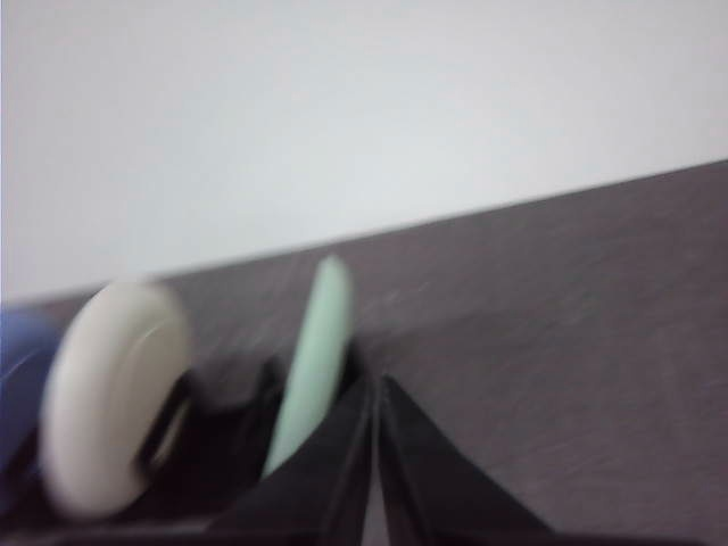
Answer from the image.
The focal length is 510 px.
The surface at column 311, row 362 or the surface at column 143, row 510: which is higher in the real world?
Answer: The surface at column 311, row 362.
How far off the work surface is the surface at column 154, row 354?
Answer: 12.4 centimeters.
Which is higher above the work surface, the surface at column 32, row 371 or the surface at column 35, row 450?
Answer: The surface at column 32, row 371.
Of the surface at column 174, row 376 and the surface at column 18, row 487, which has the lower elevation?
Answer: The surface at column 18, row 487.
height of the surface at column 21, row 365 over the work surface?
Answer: 14.7 centimeters.
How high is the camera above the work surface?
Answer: 35.1 centimeters.
